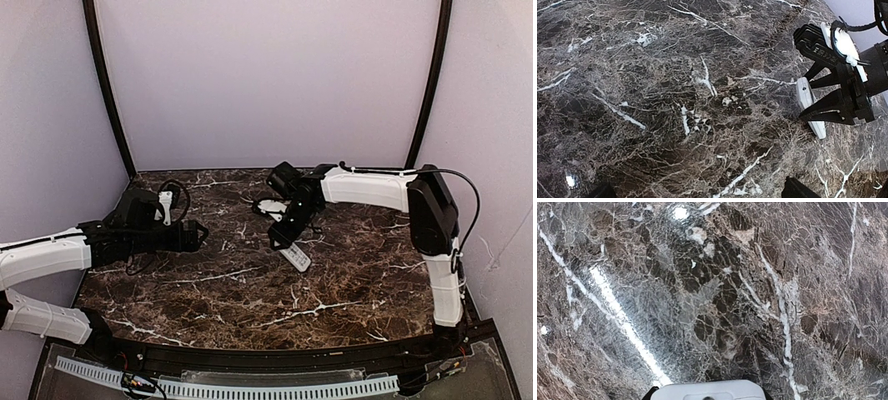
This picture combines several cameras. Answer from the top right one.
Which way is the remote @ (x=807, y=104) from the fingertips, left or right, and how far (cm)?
Right 14.3 centimetres.
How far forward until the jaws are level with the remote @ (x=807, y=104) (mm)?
143 millimetres.
